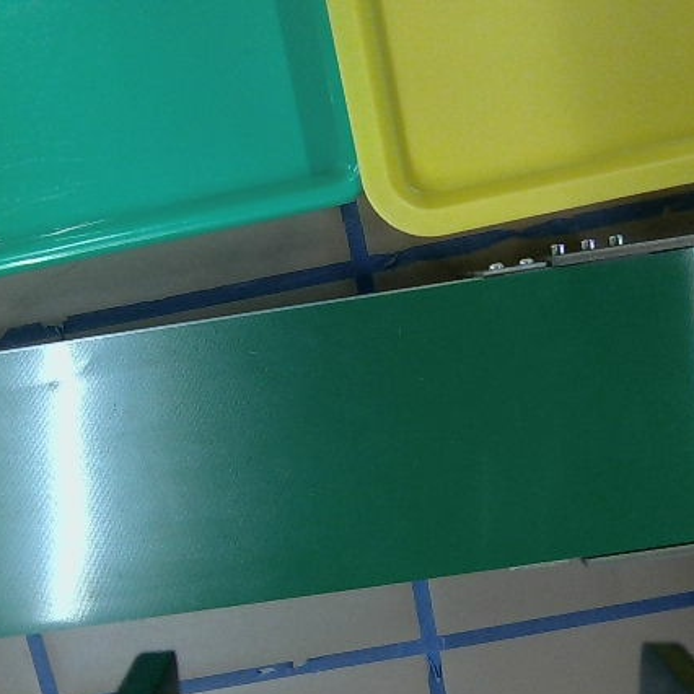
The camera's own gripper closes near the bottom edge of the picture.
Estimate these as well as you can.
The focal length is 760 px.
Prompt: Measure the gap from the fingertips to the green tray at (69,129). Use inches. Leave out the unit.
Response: 15

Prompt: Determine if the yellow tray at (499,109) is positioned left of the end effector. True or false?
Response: false

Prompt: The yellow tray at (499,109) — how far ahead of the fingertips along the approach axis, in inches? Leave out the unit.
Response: 11

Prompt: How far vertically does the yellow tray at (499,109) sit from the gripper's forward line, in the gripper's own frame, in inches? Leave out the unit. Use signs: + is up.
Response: 7

